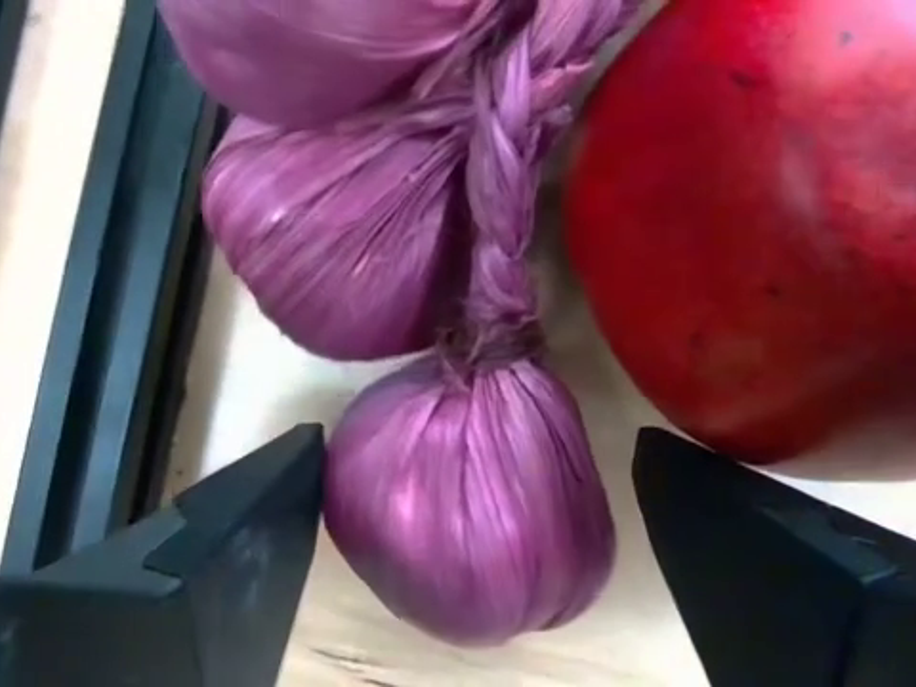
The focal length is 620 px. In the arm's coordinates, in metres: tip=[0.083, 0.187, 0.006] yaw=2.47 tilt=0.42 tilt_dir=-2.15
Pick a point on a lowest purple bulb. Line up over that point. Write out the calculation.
Lowest purple bulb: at (470, 504)
Where the gripper would land: (492, 456)
Error right in the picture ≈ -0.004 m
Error up in the picture ≈ -0.005 m
Picture right, in the arm's axes = (cos(yaw), sin(yaw)) = (cos(2.47), sin(2.47)) = (-0.783, 0.622)
Picture up, in the arm's axes = (-sin(yaw), cos(yaw)) = (-0.622, -0.783)
Move = error right × picture right + error up × picture up = -0.004 × (-0.783, 0.622) + (-0.005) × (-0.622, -0.783) = (0.006, 0.001) m
Target = tip + move = (0.083, 0.187) + (0.006, 0.001) = (0.089, 0.188) m
Length of the move = √(0.006² + 0.001²) = 0.006 m
Lined up to begin with (within 0.02 m)? 0.006 < 0.02, so yes
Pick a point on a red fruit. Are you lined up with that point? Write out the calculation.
Red fruit: at (813, 229)
Where the gripper would land: (492, 456)
Error right in the picture ≈ 0.031 m
Error up in the picture ≈ 0.028 m
Picture right, in the arm's axes = (cos(yaw), sin(yaw)) = (cos(2.47), sin(2.47)) = (-0.783, 0.622)
Picture up, in the arm's axes = (-sin(yaw), cos(yaw)) = (-0.622, -0.783)
Move = error right × picture right + error up × picture up = 0.031 × (-0.783, 0.622) + 0.028 × (-0.622, -0.783) = (-0.042, -0.003) m
Target = tip + move = (0.083, 0.187) + (-0.042, -0.003) = (0.041, 0.184) m
Length of the move = √((-0.042)² + (-0.003)²) = 0.042 m
Lined up (within 0.02 m)? 0.042 ≥ 0.02, so no
